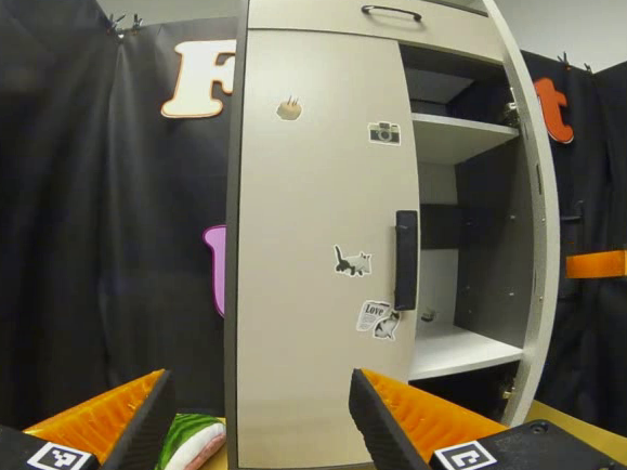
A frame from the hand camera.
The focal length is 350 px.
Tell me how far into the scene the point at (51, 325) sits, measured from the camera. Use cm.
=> 55.8 centimetres
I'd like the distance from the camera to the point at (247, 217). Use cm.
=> 43.6 centimetres
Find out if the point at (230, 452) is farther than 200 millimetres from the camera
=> yes
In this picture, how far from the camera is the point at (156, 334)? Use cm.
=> 83.2 centimetres
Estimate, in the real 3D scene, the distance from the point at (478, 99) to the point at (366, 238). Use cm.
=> 47.3 centimetres
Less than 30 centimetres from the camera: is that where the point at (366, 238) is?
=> no
